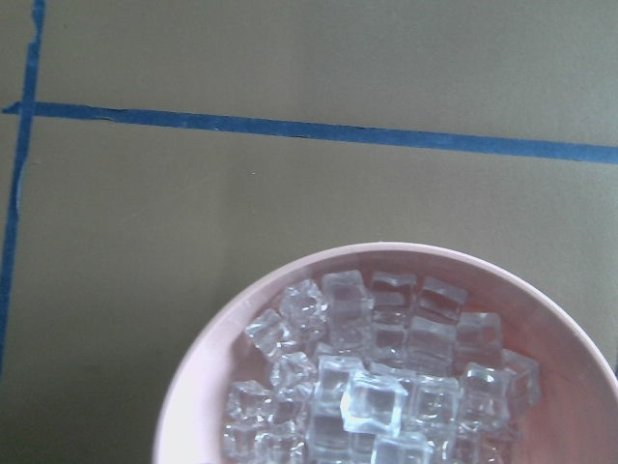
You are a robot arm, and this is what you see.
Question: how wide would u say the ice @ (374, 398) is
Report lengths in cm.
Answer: Around 3.0 centimeters, I'd say.

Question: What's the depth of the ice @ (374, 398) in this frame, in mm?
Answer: The camera is 224 millimeters from the ice @ (374, 398).

